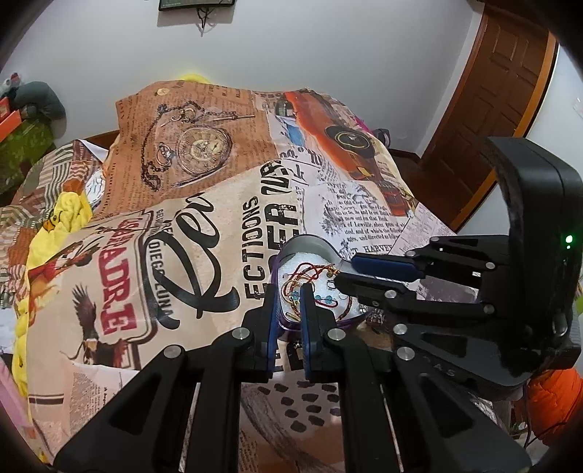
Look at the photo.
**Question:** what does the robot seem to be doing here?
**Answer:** it seems to be handling a bowl of colourful, stringy items on a patterned cloth.

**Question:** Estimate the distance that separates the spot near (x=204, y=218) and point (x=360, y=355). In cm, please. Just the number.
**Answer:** 24.6

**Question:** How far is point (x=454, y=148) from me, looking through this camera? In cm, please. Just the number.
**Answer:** 148.5

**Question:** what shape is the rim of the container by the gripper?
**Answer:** round, like a circle

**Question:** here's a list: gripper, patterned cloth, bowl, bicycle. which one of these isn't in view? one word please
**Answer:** bicycle

